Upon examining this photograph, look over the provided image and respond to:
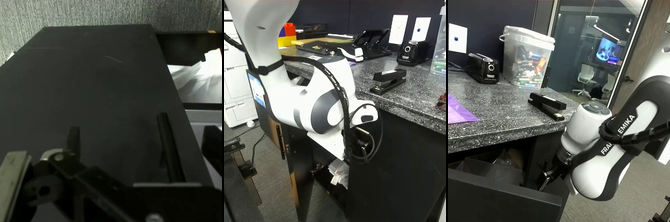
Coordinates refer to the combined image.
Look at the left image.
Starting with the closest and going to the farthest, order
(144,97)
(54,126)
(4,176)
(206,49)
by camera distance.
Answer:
(4,176) < (54,126) < (144,97) < (206,49)

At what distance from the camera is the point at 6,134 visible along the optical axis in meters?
0.254

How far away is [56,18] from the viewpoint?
76.3cm

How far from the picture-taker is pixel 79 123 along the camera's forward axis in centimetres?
26.6

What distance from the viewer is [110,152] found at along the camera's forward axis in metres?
0.224

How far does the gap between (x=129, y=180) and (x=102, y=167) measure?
2.8cm

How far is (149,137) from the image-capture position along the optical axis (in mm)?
240

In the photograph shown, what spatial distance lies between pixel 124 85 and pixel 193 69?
14.64 inches

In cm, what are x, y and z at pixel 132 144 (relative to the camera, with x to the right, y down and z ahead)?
(2.2, 3.4, 23.2)

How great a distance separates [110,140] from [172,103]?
0.104 metres

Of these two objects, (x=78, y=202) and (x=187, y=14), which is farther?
(x=187, y=14)

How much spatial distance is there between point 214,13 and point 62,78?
1.933 feet

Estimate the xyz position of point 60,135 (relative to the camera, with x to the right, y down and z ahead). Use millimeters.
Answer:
(-56, 27, 248)

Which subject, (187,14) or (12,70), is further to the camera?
(187,14)

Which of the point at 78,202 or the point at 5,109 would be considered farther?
the point at 5,109

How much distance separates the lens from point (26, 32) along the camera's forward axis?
2.605 feet

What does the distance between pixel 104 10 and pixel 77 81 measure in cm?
47.2

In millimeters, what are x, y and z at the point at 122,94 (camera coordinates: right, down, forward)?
(15, -24, 320)

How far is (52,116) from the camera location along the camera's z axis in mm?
281

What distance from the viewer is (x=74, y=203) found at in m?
0.099

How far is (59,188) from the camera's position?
0.377 ft

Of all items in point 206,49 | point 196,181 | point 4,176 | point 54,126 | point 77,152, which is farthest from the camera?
point 206,49

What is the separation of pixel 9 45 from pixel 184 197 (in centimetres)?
88.1
